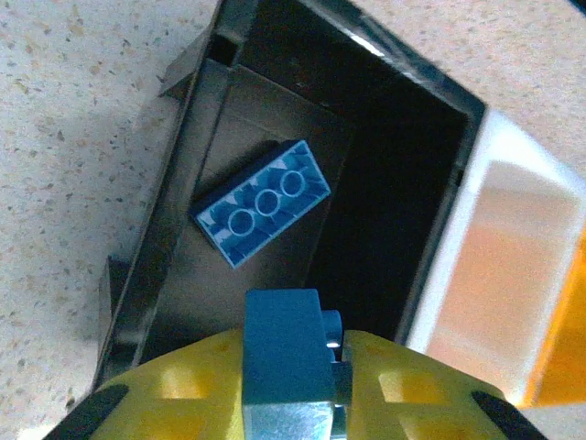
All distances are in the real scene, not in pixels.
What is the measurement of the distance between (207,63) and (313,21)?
4.3cm

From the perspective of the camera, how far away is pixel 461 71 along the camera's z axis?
0.254 metres

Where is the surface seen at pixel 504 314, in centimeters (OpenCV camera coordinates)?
(14.1, 6.3, 23.5)

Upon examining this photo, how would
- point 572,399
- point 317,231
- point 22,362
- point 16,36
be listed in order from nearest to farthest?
1. point 16,36
2. point 22,362
3. point 317,231
4. point 572,399

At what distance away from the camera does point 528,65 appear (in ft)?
0.944

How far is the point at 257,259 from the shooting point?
20.0cm

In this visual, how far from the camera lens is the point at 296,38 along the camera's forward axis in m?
0.132

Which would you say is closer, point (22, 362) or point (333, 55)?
point (333, 55)

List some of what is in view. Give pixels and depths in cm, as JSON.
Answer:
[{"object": "black bin", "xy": [173, 238], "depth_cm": 10.3}]

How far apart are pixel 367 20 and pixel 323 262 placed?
0.128 meters

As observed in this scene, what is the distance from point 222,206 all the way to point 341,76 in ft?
0.258

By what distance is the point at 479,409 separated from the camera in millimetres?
57

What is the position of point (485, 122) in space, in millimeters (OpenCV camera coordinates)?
(86, -43, 157)

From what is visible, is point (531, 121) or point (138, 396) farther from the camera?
point (531, 121)

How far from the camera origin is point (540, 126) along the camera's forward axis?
1.022 feet

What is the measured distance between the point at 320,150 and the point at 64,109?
12.7cm

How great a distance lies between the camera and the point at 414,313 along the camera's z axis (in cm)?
15.9

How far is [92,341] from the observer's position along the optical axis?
0.170 metres
